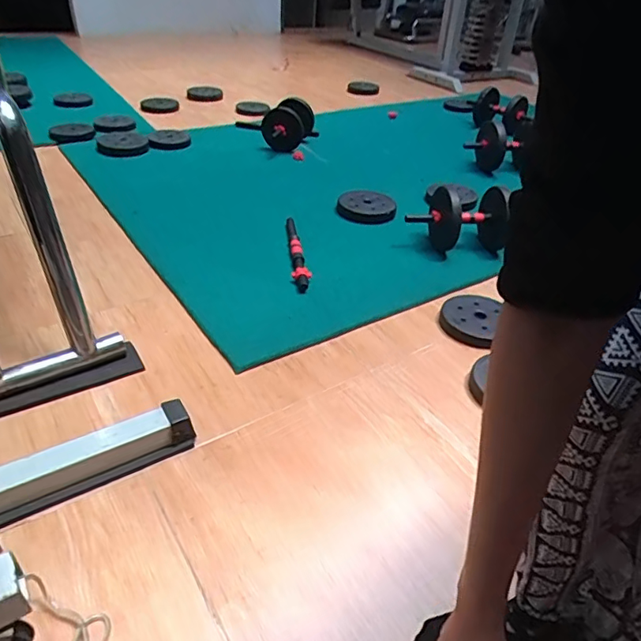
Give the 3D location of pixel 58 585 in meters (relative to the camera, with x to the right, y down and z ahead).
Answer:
(-0.356, 0.359, 0.703)

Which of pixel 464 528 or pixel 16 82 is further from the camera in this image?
pixel 16 82

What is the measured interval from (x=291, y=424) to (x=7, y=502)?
46.8 centimetres

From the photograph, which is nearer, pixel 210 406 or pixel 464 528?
pixel 464 528

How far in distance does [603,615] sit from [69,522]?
2.431 feet

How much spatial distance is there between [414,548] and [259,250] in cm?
115.8

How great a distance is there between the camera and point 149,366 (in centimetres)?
105.7

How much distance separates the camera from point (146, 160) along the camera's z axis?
6.212 ft

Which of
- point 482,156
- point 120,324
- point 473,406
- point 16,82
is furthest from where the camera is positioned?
point 16,82

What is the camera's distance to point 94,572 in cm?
73.4

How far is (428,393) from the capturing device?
1059 mm

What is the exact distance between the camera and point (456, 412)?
1.014 metres

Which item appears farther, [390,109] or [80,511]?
[390,109]

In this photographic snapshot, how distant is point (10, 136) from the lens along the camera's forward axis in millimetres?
877

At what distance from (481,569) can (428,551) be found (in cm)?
47.0

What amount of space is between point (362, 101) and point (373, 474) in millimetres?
2206

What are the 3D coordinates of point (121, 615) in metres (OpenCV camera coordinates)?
(-0.262, 0.390, 0.686)

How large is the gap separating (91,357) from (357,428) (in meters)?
0.540

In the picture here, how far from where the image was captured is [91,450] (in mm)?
825

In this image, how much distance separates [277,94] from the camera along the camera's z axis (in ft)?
8.809

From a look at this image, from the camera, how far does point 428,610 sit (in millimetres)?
710

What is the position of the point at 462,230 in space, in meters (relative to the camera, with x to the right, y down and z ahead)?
(0.397, -0.251, 1.453)

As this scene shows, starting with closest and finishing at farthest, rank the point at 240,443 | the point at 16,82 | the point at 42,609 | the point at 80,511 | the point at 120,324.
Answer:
the point at 42,609, the point at 80,511, the point at 240,443, the point at 120,324, the point at 16,82
